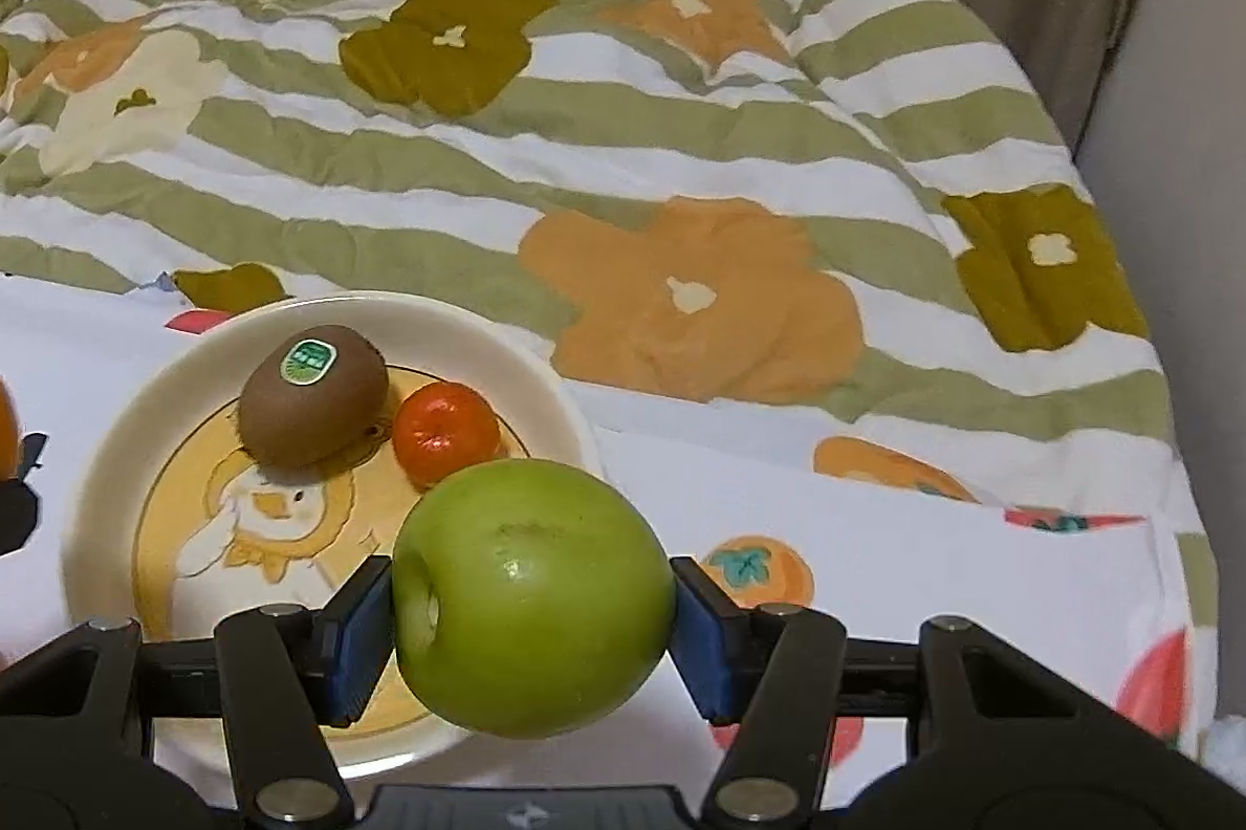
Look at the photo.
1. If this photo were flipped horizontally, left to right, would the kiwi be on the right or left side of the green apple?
right
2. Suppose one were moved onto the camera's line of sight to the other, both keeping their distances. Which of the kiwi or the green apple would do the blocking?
the green apple
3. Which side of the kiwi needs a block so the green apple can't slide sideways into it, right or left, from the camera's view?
right
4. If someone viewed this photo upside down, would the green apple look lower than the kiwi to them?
no
